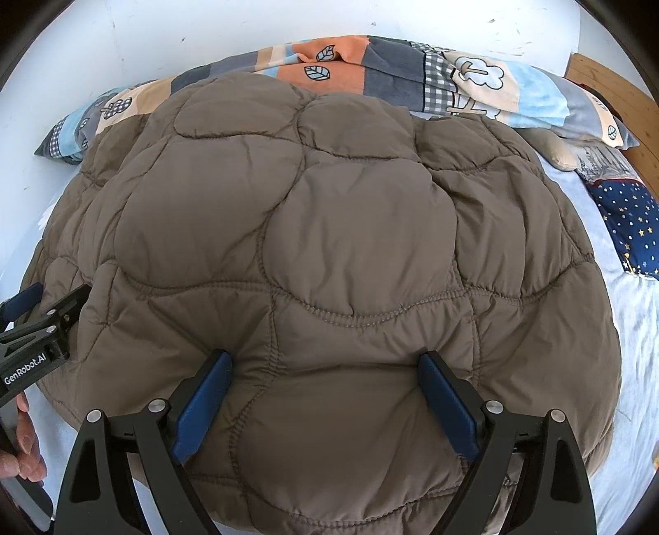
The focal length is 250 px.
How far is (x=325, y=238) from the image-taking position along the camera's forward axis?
0.343 ft

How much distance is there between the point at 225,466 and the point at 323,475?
43 millimetres

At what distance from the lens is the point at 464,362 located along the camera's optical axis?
0.10 m

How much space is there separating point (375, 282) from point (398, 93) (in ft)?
1.53

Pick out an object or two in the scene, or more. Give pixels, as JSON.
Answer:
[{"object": "navy cloth", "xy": [630, 222]}, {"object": "wood headboard", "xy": [613, 90]}]

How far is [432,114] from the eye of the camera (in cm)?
38.9

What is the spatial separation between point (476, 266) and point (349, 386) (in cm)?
8.2

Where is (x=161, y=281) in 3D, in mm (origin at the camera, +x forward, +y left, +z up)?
(104, 79, 1)

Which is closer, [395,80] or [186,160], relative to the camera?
[186,160]

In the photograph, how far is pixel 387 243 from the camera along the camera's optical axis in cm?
10.5

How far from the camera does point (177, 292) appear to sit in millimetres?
104

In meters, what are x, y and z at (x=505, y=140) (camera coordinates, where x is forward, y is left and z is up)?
(0.132, -0.135, 0.108)

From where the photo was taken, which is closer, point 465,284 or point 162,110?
point 465,284

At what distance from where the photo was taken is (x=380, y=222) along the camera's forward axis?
107 mm

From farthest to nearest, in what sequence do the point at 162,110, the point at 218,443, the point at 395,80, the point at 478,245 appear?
the point at 395,80 → the point at 162,110 → the point at 478,245 → the point at 218,443

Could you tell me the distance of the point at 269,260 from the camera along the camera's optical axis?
10.5 centimetres

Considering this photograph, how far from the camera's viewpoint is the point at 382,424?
0.09 metres

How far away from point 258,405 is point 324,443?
3.1cm
